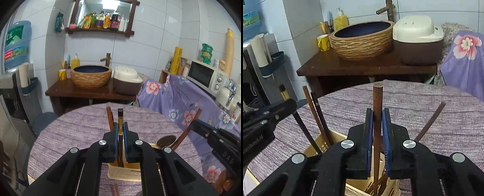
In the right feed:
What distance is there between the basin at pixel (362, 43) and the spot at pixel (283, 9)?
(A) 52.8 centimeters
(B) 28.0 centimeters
A
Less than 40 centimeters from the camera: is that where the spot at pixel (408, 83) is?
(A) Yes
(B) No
B
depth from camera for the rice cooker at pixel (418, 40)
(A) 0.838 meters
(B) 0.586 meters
B
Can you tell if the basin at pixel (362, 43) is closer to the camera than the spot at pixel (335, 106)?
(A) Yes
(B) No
B
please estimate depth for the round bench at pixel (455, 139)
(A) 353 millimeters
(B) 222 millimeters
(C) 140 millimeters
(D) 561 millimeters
A
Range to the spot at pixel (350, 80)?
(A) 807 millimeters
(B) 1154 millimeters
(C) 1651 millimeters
B
